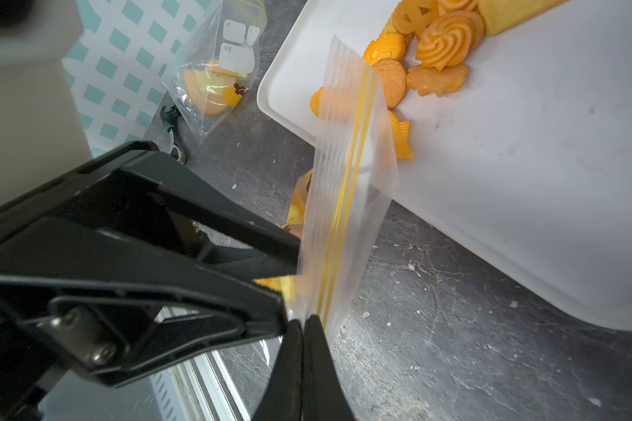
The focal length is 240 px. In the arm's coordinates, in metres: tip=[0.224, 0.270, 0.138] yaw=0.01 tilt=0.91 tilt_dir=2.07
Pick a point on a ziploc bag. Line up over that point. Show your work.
Ziploc bag: at (208, 76)
Going straight down, the gripper lands at: (301, 338)
Offset right in the picture ≈ -0.176 m
Offset up in the picture ≈ 0.258 m
Picture right, in the arm's axes = (cos(yaw), sin(yaw)) = (cos(0.01), sin(0.01)) = (1.000, 0.010)
Picture up, in the arm's axes = (-sin(yaw), cos(yaw)) = (-0.010, 1.000)
Move = offset right × picture right + offset up × picture up = -0.176 × (1.000, 0.010) + 0.258 × (-0.010, 1.000) = (-0.179, 0.256) m
Goal = tip + move = (0.224, 0.270) + (-0.179, 0.256) = (0.045, 0.526) m
Length of the move = √((-0.179)² + 0.256²) = 0.312 m
Lined up before the move (within 0.02 m)? 0.312 ≥ 0.02, so no
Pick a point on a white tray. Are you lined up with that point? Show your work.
White tray: at (522, 176)
Going straight down, the gripper lands at: (301, 338)
Offset right in the picture ≈ 0.109 m
Offset up in the picture ≈ 0.089 m
Picture right, in the arm's axes = (cos(yaw), sin(yaw)) = (cos(0.01), sin(0.01)) = (1.000, 0.010)
Picture up, in the arm's axes = (-sin(yaw), cos(yaw)) = (-0.010, 1.000)
Move = offset right × picture right + offset up × picture up = 0.109 × (1.000, 0.010) + 0.089 × (-0.010, 1.000) = (0.108, 0.090) m
Goal = tip + move = (0.224, 0.270) + (0.108, 0.090) = (0.332, 0.360) m
Length of the move = √(0.108² + 0.090²) = 0.141 m
Lined up (within 0.02 m)? 0.141 ≥ 0.02, so no
